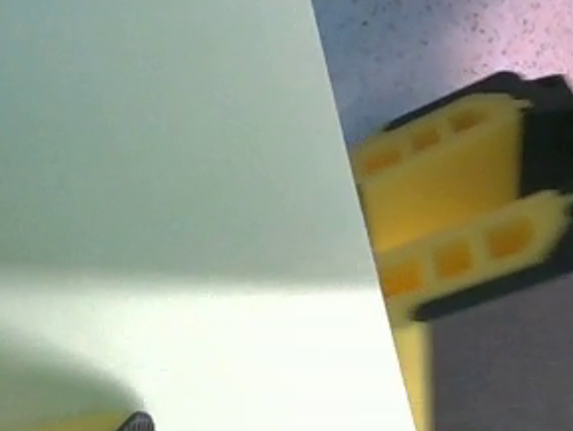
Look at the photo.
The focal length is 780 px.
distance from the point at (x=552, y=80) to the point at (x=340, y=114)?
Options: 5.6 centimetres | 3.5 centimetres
5.6 centimetres

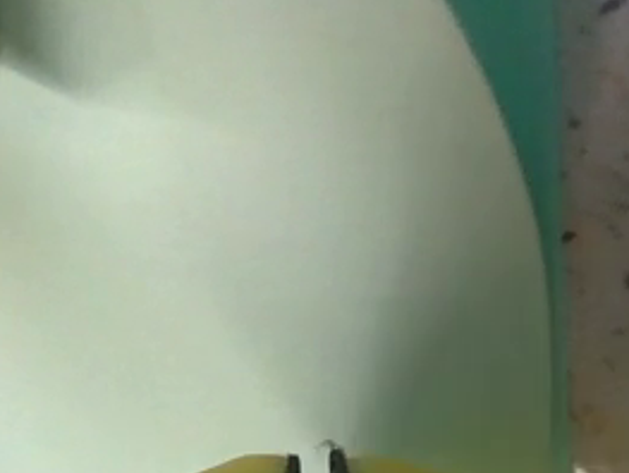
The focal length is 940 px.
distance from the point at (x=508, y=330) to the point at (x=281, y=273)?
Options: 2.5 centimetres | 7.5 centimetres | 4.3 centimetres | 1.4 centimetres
2.5 centimetres

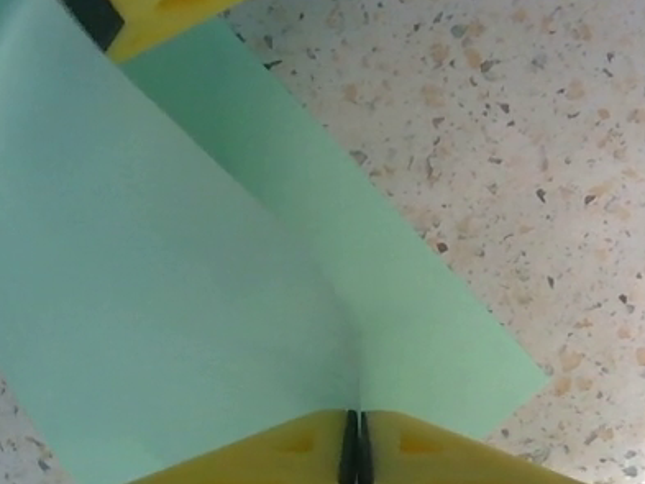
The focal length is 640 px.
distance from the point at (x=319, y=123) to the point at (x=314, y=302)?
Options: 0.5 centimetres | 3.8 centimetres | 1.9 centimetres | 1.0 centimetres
3.8 centimetres

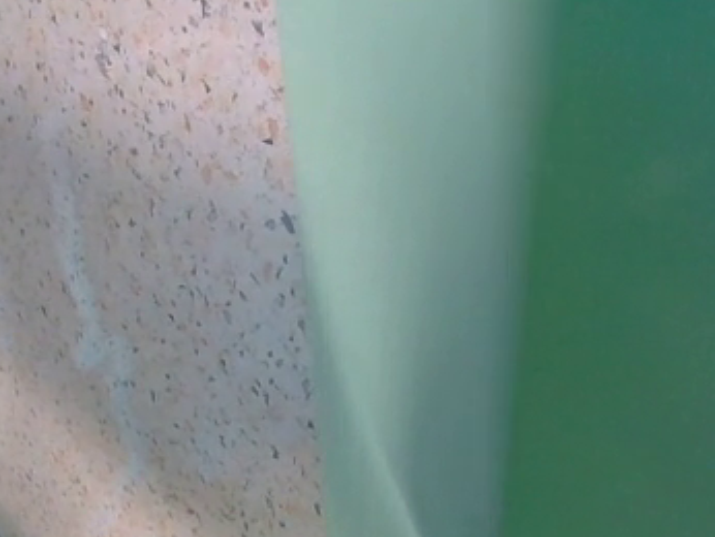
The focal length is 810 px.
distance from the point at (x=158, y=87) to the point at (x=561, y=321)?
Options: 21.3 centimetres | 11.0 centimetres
11.0 centimetres

